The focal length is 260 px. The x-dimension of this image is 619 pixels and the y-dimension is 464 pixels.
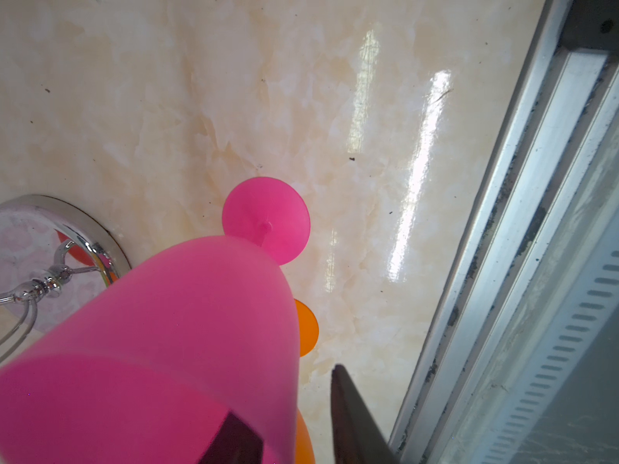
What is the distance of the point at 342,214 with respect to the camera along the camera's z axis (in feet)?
0.692

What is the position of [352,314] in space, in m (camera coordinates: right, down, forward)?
(0.039, 0.073, 0.247)

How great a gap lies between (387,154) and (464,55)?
69mm

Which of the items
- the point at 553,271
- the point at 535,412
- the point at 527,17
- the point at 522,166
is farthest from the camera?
the point at 535,412

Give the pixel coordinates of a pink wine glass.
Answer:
(176, 341)

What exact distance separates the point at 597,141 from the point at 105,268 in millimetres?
385

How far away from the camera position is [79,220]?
218 millimetres

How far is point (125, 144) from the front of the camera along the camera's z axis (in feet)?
0.659

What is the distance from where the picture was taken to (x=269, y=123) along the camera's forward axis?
188 mm

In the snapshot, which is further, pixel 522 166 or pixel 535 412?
pixel 535 412

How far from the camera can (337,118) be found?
0.604 ft

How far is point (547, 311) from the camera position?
0.228 m

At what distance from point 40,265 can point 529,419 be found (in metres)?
0.496

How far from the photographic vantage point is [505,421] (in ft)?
0.915

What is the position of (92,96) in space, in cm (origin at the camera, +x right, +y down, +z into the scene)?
(-16.5, -9.6, 18.9)

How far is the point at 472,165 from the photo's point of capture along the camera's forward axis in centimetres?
19.1

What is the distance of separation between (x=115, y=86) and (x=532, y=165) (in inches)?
12.00

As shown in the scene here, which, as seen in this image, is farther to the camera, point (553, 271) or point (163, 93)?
point (553, 271)
